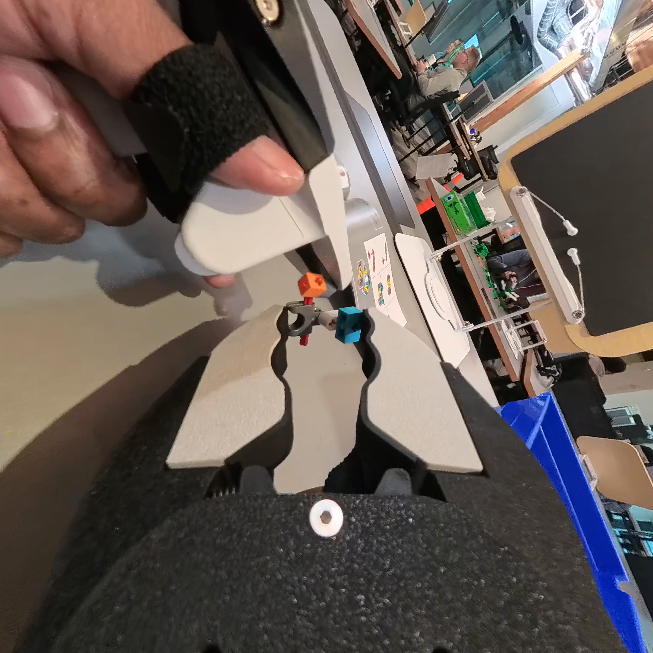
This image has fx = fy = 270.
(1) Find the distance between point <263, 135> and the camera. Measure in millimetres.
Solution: approximately 75 mm
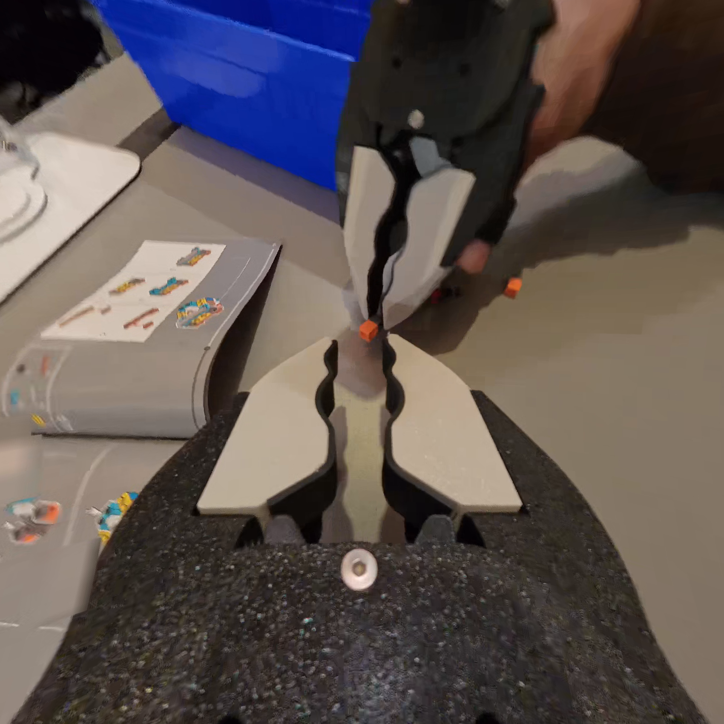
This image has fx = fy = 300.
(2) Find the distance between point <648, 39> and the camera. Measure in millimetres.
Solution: approximately 143 mm
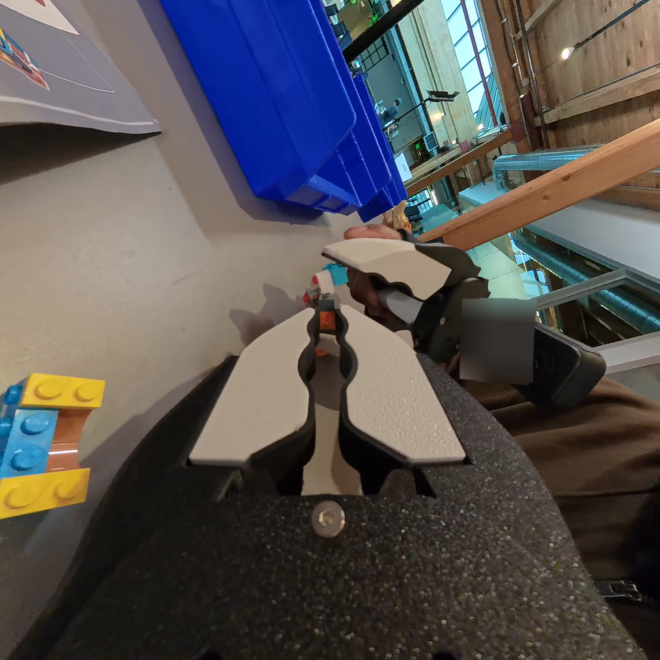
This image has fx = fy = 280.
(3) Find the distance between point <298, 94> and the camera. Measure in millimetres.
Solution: approximately 199 mm
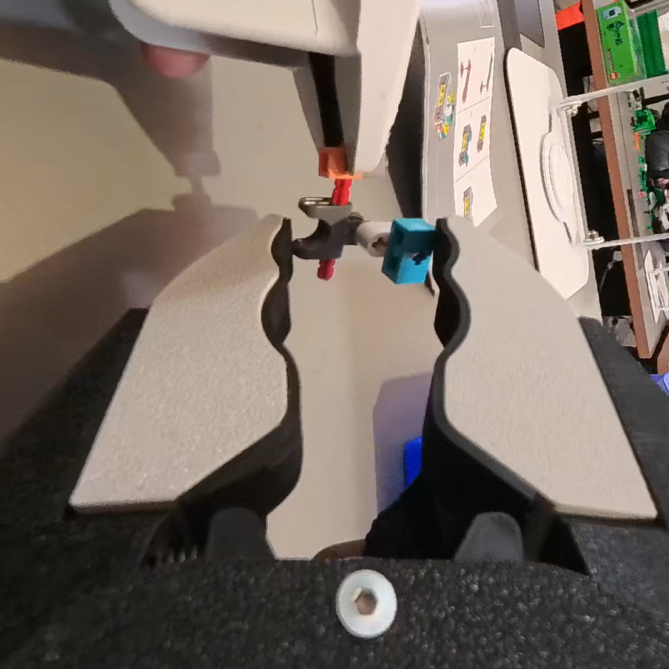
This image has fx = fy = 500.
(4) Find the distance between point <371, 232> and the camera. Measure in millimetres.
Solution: approximately 133 mm
